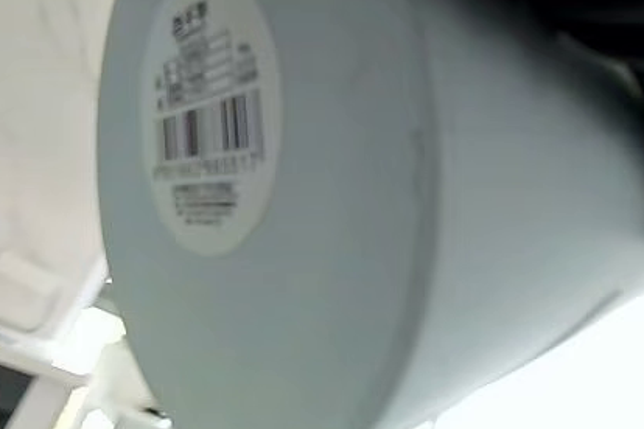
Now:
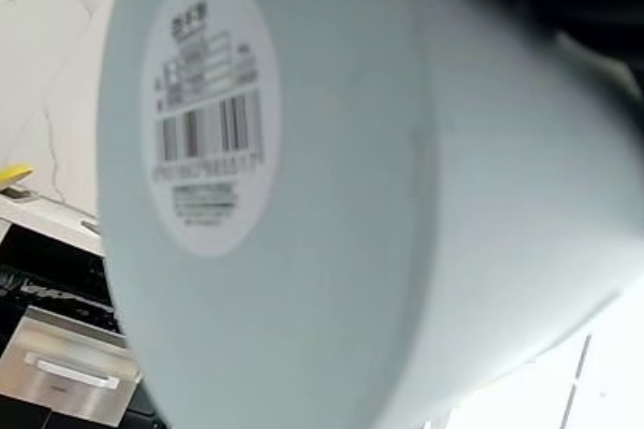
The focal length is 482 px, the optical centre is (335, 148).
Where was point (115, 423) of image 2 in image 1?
out of view
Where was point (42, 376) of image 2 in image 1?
out of view
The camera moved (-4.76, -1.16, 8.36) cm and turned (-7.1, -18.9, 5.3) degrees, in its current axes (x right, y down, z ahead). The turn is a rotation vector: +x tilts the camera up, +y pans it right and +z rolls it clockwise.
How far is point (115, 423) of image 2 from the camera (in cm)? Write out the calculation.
Match in image 1: out of view, so can't triangulate
Depth by eye ≈ 106.8 cm
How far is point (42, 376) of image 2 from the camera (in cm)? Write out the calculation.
Match in image 1: out of view, so can't triangulate
Depth by eye ≈ 102.0 cm
